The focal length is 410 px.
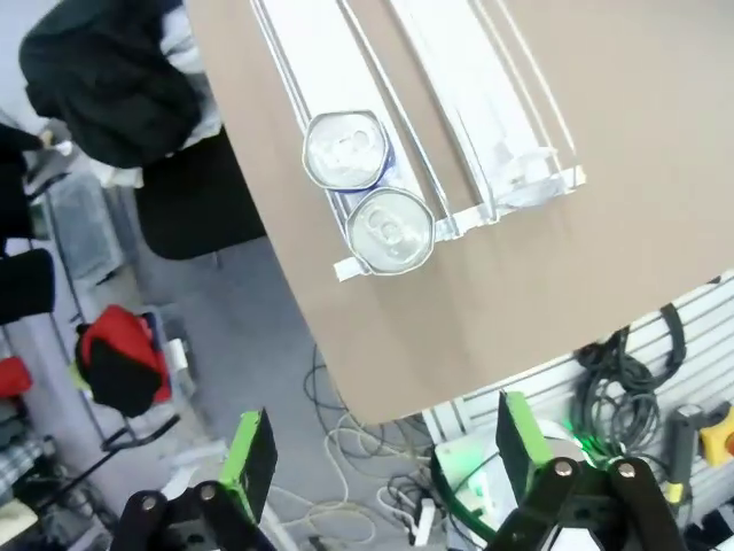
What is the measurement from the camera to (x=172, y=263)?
1384 mm

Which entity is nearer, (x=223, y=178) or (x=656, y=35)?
(x=656, y=35)

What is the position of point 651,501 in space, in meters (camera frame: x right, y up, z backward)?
(0.067, -0.049, -0.076)

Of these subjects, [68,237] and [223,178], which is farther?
[68,237]

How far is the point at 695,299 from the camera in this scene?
483mm

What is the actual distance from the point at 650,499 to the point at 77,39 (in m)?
0.902

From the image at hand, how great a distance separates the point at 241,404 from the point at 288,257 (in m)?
1.220

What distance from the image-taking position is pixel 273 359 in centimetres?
140.3

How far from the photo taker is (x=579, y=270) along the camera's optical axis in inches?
14.35

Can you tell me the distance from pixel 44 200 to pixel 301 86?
146.6 centimetres

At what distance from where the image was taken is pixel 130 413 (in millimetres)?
1270

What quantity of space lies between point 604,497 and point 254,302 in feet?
4.504

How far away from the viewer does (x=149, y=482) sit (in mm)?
1603

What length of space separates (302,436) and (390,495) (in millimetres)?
403

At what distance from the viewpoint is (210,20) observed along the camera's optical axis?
0.351 meters

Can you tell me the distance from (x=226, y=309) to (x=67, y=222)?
28.32 inches

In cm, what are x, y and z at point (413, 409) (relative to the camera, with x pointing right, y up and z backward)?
(3.9, -11.4, -41.0)

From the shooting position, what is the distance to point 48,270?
3.469ft

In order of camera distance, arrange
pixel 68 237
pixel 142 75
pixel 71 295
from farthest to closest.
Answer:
1. pixel 71 295
2. pixel 68 237
3. pixel 142 75

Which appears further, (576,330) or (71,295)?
(71,295)

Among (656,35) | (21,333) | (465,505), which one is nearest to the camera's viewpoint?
(656,35)

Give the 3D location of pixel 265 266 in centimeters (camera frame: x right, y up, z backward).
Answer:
(-36.6, 10.0, -134.6)

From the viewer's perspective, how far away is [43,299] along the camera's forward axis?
1.017 meters
